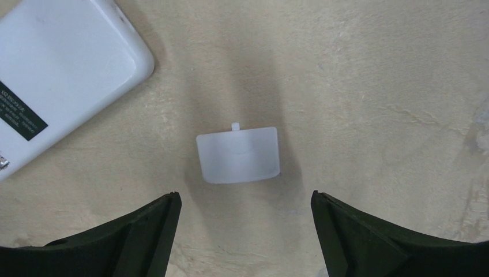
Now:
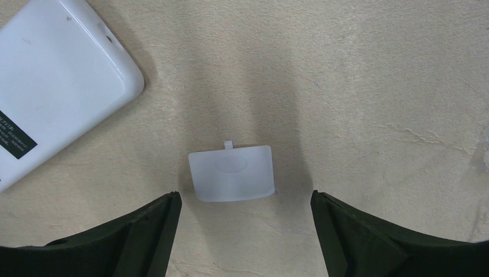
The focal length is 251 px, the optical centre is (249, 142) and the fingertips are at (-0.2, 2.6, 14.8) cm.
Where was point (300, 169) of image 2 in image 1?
[304, 151]
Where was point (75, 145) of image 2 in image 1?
[83, 129]
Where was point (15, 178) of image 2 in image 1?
[23, 161]
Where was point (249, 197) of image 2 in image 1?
[256, 178]
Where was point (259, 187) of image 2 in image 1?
[264, 168]
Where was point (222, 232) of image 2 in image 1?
[228, 214]
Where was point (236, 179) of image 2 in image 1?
[243, 161]
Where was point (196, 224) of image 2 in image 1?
[202, 207]
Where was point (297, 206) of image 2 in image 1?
[300, 187]
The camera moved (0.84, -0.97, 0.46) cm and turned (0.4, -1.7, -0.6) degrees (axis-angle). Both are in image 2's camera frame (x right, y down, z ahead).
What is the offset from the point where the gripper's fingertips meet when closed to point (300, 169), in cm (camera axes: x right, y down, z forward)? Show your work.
In image 1: (304, 151)
Lens distortion: small
With the camera's turn undone = (304, 151) rotated by (-0.4, 1.7, 0.6) degrees = (312, 153)
Shift in y = 153 − 169 = -16 px
Pixels from centre = 153 − 142 = 11 px
Depth = (focal length × move down − pixels from centre × move ahead) ÷ shift = (251 × (-0.97) − 11 × 0.46) ÷ (-16) = (-243.47 − 5.06) ÷ (-16) = -248.53 ÷ (-16) = 15.5 cm
Right of the camera = (x − centre x) × depth ÷ focal length = (300 − 249) × 15.5 ÷ 251 = 3.1 cm
Down from the camera = (y − centre y) × depth ÷ focal length = (169 − 142) × 15.5 ÷ 251 = 1.7 cm
From the fingertips = (right, down, depth) − fingertips = (3.1, 1.7, 15.5) − (-0.2, 2.6, 14.8) = (3.3, -0.9, 0.7) cm
Between the fingers? maybe
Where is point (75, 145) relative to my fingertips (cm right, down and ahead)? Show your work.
In image 1: (83, 129)
Lens distortion: small
With the camera's turn undone = (83, 129) rotated by (-0.4, 1.7, 0.6) degrees = (94, 129)
Shift in x = 94 − 75 = 19 px
Pixels from centre = 94 − 249 = -155 px
Depth = (focal length × move right − pixels from centre × move ahead) ÷ shift = (251 × 0.84 − (-155) × 0.46) ÷ 19 = (210.84 − (-71.3)) ÷ 19 = 282.14 ÷ 19 = 14.8 cm
Right of the camera = (x − centre x) × depth ÷ focal length = (75 − 249) × 14.8 ÷ 251 = -10.3 cm
Down from the camera = (y − centre y) × depth ÷ focal length = (145 − 142) × 14.8 ÷ 251 = 0.2 cm
From the fingertips = (right, down, depth) − fingertips = (-10.3, 0.2, 14.8) − (-0.2, 2.6, 14.8) = (-10.1, -2.4, 0.0) cm
Between the fingers? no
